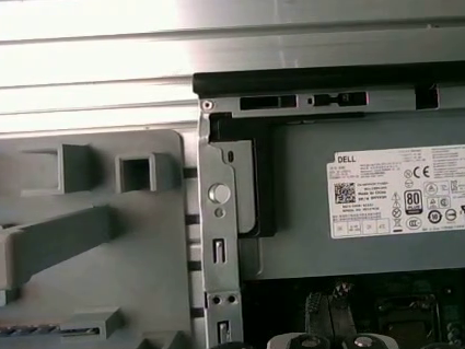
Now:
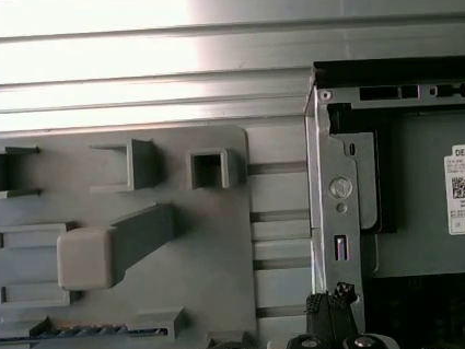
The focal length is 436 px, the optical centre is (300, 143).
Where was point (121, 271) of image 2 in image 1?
[28, 274]
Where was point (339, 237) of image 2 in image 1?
[218, 241]
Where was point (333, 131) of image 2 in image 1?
[212, 140]
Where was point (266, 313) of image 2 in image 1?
[199, 313]
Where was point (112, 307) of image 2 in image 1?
[49, 308]
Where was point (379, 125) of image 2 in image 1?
[258, 133]
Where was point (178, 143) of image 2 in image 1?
[114, 148]
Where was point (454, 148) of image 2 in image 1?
[337, 155]
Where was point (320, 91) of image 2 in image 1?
[202, 101]
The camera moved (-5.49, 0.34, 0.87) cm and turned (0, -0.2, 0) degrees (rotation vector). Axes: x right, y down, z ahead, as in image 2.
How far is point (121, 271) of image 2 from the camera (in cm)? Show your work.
In image 1: (28, 274)
Lens distortion: small
With the camera's turn undone = (28, 274) rotated by (0, 0.2, 0) degrees = (30, 274)
Parallax in x = 30 − 121 = -91 px
Pixels from centre = 30 − 300 = -270 px
Depth = (focal length × move right − pixels from centre × move ahead) ÷ parallax = (436 × (-5.49) − (-270) × 0.87) ÷ (-91) = (-2393.64 − (-234.9)) ÷ (-91) = -2158.74 ÷ (-91) = 23.7 cm
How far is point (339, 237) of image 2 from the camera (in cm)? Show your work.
In image 1: (218, 241)
Lens distortion: small
With the camera's turn undone = (218, 241) rotated by (0, 0.2, 0) degrees = (220, 241)
Parallax in x = 220 − 339 = -119 px
Pixels from centre = 220 − 300 = -80 px
Depth = (focal length × move right − pixels from centre × move ahead) ÷ parallax = (436 × (-5.49) − (-80) × 0.87) ÷ (-119) = (-2393.64 − (-69.6)) ÷ (-119) = -2324.04 ÷ (-119) = 19.5 cm
